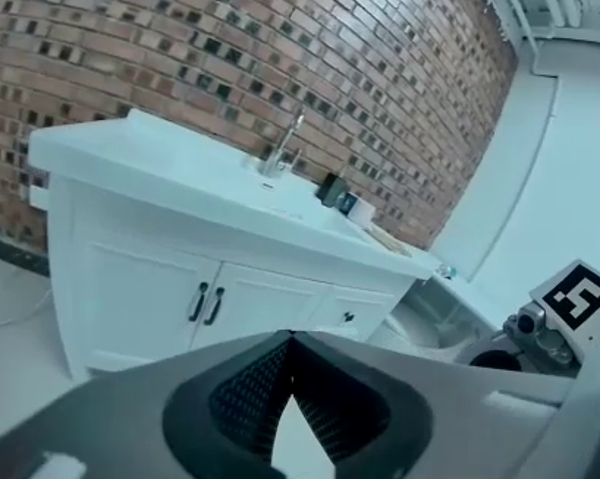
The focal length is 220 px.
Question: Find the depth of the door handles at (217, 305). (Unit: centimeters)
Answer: 45.8 cm.

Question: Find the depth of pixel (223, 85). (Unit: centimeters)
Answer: 62.4 cm.

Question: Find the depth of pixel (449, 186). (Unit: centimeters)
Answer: 131.9 cm.

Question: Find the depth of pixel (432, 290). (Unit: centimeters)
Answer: 137.7 cm.

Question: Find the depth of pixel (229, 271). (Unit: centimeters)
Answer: 44.9 cm.

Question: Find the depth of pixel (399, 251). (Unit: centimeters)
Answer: 72.6 cm.

